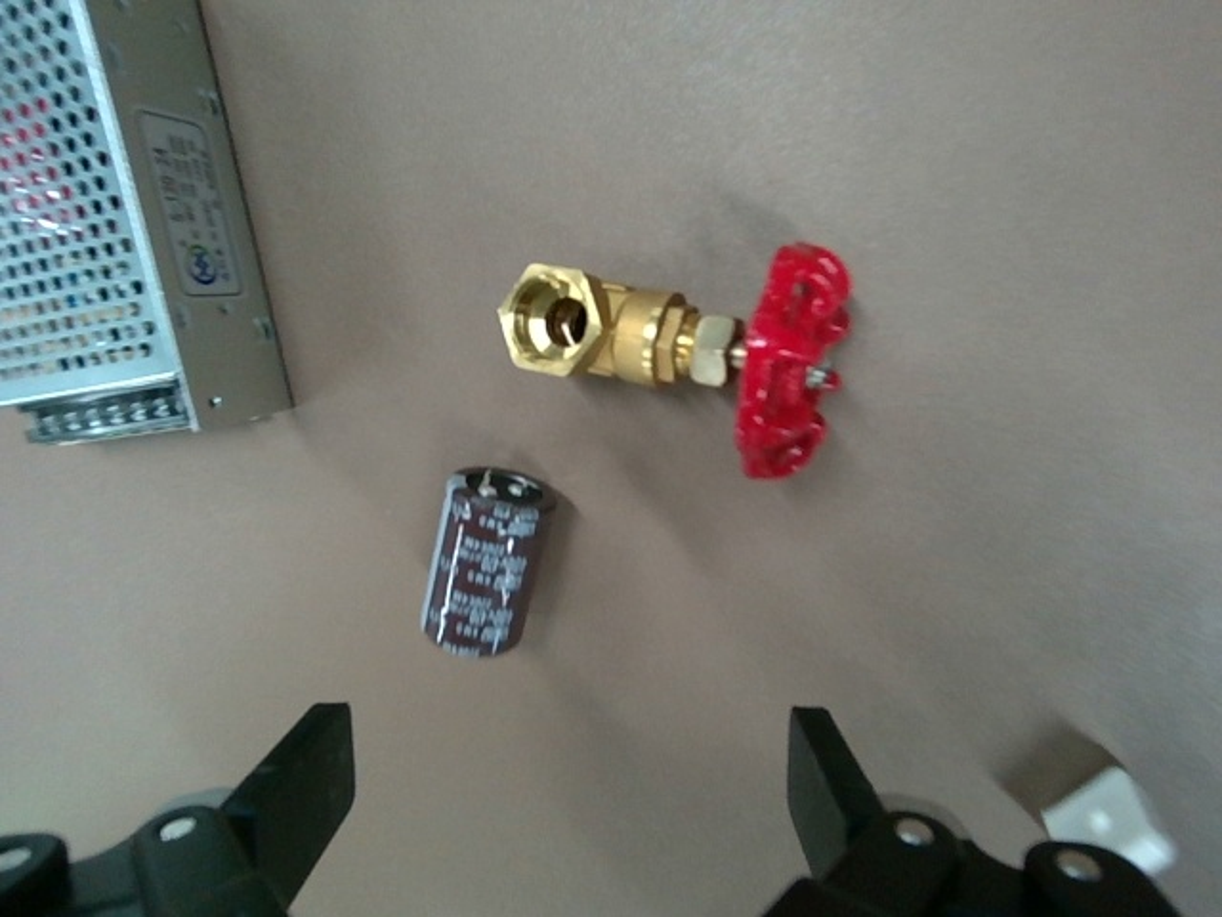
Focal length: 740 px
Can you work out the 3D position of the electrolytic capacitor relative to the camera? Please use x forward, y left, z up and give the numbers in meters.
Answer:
(0.192, 0.030, -0.011)
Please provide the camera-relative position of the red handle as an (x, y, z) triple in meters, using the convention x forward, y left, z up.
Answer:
(0.149, -0.037, 0.030)
